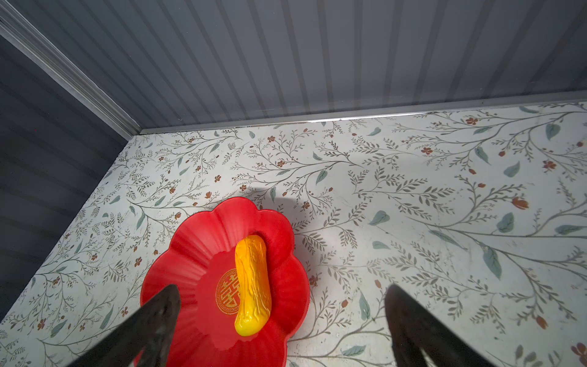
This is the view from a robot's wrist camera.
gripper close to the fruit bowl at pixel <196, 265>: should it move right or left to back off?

Right.

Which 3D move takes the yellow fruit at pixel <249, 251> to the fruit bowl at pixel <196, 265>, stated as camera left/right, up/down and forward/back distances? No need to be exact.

Left 0.10 m, down 0.04 m, forward 0.05 m.

